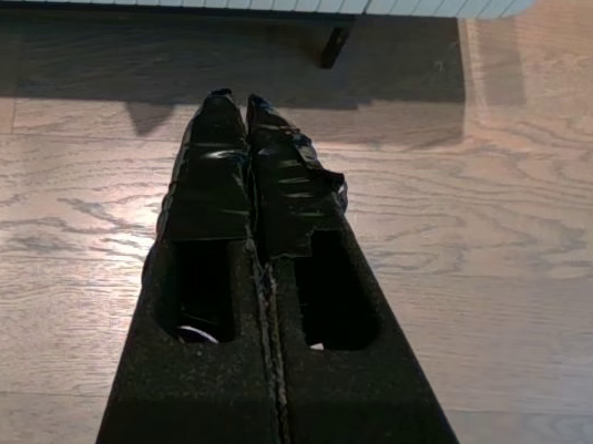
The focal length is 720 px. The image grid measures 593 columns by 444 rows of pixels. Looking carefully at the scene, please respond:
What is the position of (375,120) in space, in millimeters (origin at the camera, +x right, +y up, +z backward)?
(80, 109, -781)

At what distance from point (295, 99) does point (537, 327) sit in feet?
1.073

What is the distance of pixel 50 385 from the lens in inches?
25.76

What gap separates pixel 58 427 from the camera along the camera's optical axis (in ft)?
2.119

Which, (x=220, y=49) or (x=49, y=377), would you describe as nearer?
(x=49, y=377)

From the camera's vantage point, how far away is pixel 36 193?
2.287 feet

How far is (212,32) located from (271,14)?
0.351 feet

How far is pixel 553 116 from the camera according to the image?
815 millimetres

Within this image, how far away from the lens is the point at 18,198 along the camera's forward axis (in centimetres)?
69.3

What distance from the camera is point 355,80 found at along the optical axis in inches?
31.09

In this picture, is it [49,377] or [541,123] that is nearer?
[49,377]

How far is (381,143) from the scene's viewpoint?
2.542ft

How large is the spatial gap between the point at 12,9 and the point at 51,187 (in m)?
0.203

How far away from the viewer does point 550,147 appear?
0.804m

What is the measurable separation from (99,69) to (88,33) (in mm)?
46

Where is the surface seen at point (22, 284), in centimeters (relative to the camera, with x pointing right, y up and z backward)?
(-26.7, -6.2, -67.3)

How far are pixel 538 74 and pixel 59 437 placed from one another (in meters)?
0.624

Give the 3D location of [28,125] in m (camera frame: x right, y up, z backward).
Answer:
(-0.281, 0.100, -0.713)

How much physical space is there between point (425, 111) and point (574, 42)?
196mm

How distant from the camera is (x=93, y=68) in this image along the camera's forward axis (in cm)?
74.2
